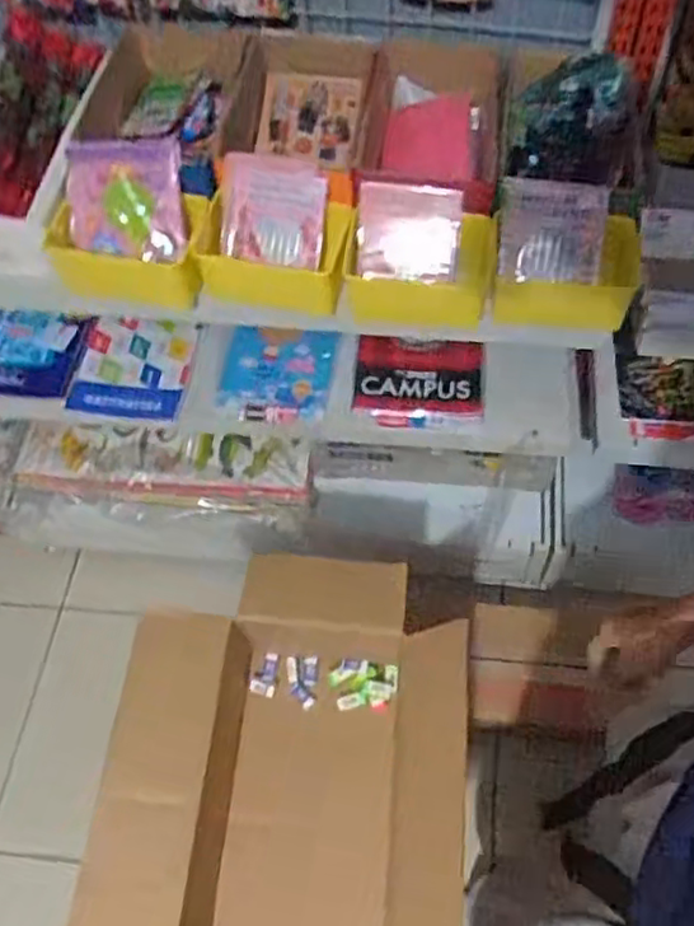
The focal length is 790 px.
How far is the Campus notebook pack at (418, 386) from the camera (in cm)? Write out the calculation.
Edge pixels: (353, 380), (484, 380)
Physical span: about 18.2 cm
Span in pixels = 484 - 353 = 131 px
Distance = focal length * physical span / span in pixels = 790 * 18.2 / 131 = 109.8 cm
